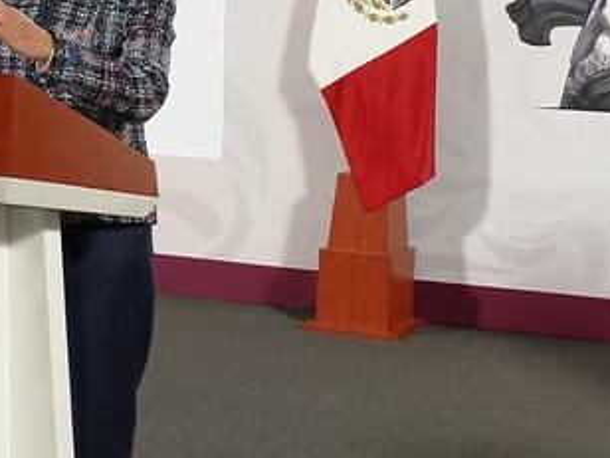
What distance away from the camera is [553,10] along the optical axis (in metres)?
5.51

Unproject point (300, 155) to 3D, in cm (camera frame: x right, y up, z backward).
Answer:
(-2, 29, -586)

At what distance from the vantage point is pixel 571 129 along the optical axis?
555cm

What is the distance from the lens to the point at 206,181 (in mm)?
5994

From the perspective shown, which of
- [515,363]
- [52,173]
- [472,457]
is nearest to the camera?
[52,173]

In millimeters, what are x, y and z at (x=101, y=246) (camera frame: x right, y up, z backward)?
(-304, -27, -2179)

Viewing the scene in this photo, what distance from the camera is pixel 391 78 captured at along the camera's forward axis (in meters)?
5.25

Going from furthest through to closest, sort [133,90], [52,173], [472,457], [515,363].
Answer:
1. [515,363]
2. [472,457]
3. [133,90]
4. [52,173]

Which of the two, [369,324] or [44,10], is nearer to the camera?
[44,10]

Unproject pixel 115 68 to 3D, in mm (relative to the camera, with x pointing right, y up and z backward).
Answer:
(-267, 227, -2050)

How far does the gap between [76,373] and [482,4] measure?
3.67m

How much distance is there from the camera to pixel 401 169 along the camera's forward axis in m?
5.27

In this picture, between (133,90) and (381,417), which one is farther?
(381,417)

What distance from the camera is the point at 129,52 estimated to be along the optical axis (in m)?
2.08

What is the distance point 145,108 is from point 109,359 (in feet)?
1.34

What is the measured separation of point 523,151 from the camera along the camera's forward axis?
18.4 ft

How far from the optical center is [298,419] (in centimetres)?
428

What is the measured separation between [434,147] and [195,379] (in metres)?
1.39

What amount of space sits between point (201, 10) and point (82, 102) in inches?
155

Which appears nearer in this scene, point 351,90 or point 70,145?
point 70,145

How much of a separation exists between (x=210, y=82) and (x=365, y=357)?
1.46 meters

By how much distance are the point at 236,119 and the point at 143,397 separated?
183 centimetres

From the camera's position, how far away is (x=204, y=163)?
5.99 meters
